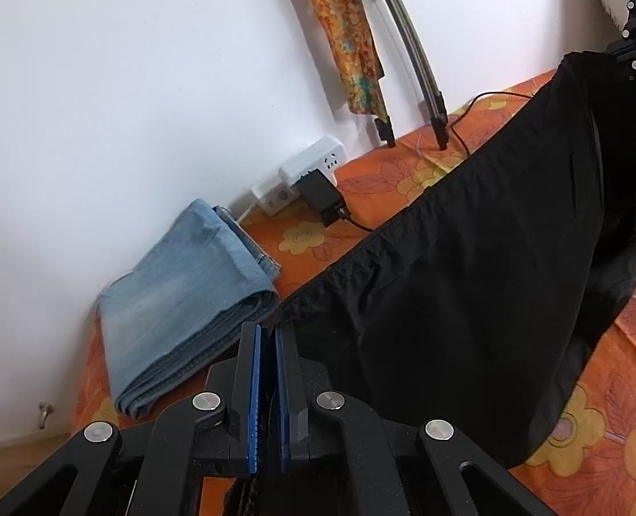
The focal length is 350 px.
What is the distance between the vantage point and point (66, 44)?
29.8cm

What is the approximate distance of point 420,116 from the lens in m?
0.515

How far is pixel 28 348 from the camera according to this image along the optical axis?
0.549 metres

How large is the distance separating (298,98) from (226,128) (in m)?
0.109

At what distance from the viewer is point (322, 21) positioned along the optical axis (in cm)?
36.9

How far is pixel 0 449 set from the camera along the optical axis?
2.453 ft

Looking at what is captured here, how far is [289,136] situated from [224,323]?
0.281 meters

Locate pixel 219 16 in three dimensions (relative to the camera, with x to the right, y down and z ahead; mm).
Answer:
(-113, -305, 351)

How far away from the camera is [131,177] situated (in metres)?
0.435

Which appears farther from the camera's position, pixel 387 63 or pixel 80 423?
pixel 387 63

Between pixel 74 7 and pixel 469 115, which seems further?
pixel 469 115

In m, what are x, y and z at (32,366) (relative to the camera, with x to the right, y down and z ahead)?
(-0.645, 0.266, 0.581)

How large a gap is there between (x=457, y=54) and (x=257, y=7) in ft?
1.063

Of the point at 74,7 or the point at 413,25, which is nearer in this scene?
the point at 74,7

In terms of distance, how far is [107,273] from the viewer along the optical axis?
1.665 feet

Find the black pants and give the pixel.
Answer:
[473, 262]

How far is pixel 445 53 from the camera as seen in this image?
46.0 cm

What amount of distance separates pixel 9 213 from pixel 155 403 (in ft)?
1.292
